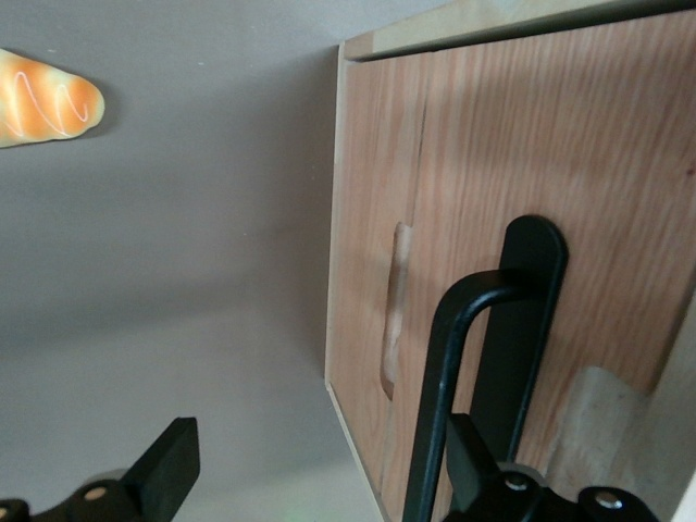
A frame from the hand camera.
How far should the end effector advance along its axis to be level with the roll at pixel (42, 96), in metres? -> 0.137 m.
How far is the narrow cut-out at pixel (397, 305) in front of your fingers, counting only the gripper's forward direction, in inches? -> 4.2 in.
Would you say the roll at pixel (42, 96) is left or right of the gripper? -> Left.
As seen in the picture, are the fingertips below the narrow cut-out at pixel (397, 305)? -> Yes.
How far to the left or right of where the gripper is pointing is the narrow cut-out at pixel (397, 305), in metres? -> 0.042 m right.
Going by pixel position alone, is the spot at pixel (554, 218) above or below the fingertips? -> Above.
